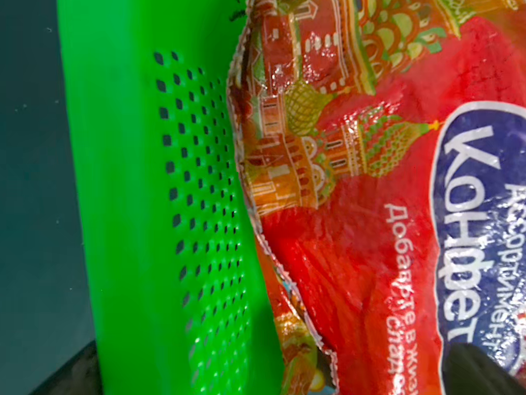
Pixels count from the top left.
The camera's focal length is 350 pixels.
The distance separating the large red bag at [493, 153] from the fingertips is 9.5 centimeters.
